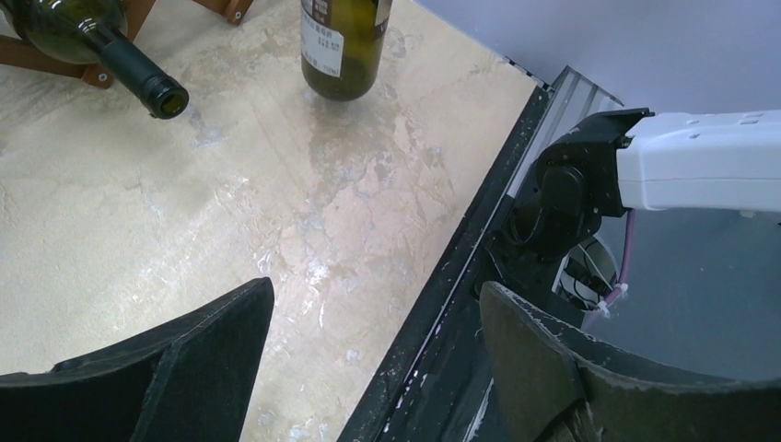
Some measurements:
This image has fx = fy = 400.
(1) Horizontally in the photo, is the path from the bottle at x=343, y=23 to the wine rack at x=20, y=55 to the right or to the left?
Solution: left
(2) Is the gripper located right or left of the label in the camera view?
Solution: right
